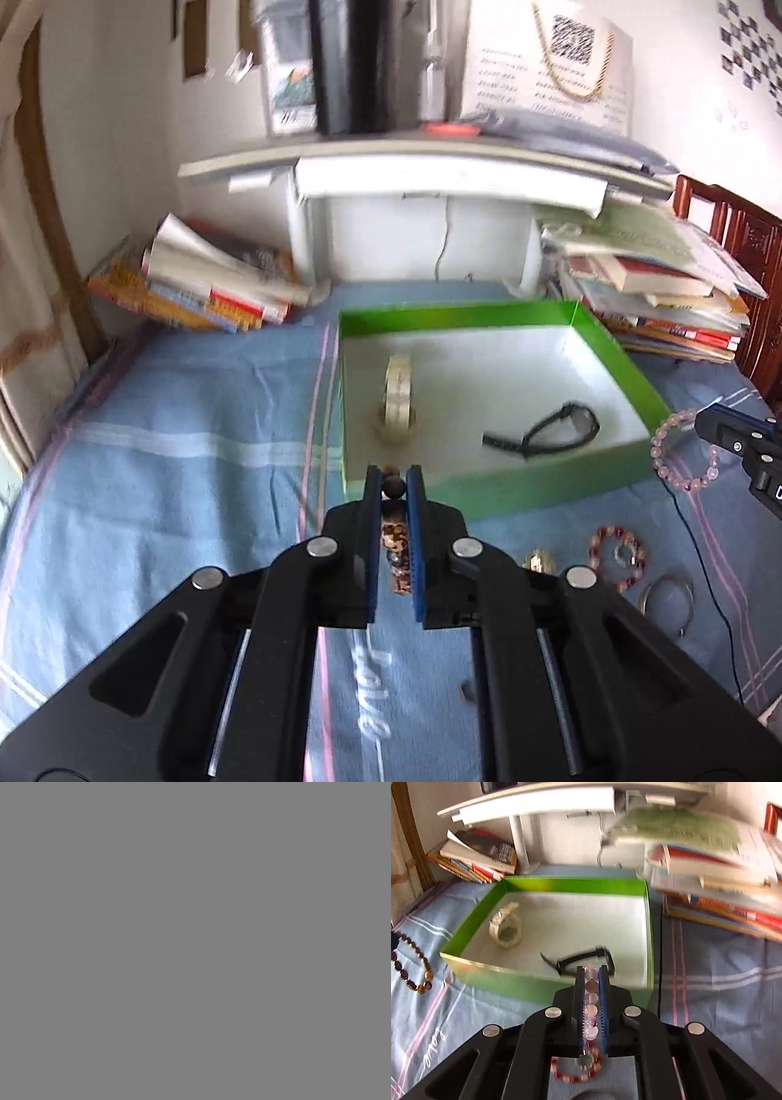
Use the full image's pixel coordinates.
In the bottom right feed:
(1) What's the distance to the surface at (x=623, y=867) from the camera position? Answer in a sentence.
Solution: The surface at (x=623, y=867) lies at roughly 547mm from the camera.
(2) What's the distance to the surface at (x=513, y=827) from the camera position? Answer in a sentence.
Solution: The surface at (x=513, y=827) lies at roughly 454mm from the camera.
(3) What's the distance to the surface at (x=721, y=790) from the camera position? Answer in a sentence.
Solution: The surface at (x=721, y=790) lies at roughly 314mm from the camera.
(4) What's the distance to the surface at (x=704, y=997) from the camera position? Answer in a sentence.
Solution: The surface at (x=704, y=997) lies at roughly 240mm from the camera.
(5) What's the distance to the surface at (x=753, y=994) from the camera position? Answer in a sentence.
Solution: The surface at (x=753, y=994) lies at roughly 217mm from the camera.
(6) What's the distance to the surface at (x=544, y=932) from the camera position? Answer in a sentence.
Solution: The surface at (x=544, y=932) lies at roughly 358mm from the camera.
